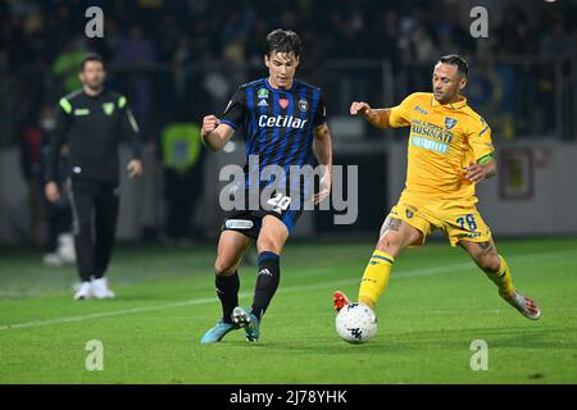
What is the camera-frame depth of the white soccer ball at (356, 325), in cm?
1004.7
